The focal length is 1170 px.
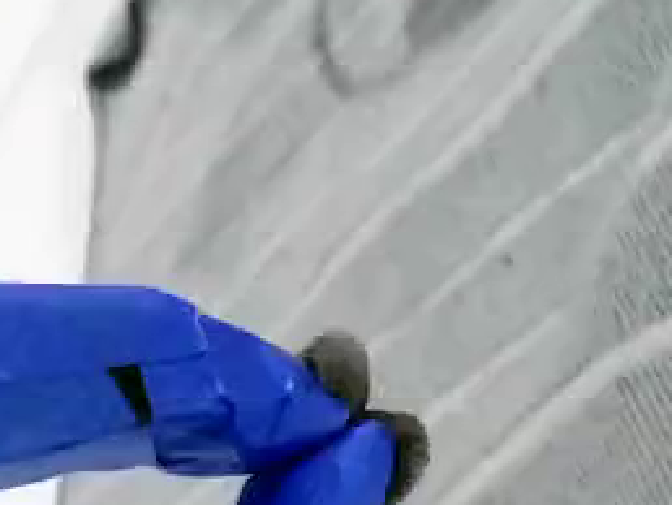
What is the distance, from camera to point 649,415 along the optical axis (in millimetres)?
162

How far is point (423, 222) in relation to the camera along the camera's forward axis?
233 millimetres

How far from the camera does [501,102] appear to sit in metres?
0.225

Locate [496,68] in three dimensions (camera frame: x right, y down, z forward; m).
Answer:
(0.031, -0.036, 0.232)

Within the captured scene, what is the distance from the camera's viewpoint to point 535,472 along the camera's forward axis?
177 millimetres

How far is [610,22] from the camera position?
0.669ft

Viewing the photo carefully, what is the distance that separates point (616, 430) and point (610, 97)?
0.061m

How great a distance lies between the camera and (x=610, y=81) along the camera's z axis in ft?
0.650

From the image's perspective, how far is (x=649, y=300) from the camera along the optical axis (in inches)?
6.57

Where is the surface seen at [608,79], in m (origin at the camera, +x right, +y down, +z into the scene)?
(0.046, -0.030, 0.199)

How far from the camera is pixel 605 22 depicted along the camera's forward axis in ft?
0.674

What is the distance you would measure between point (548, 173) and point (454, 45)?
0.191 ft

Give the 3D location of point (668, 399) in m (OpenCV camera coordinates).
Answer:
(0.046, 0.021, 0.160)

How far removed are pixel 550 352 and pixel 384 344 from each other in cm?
5.0

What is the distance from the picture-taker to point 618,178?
0.610 feet
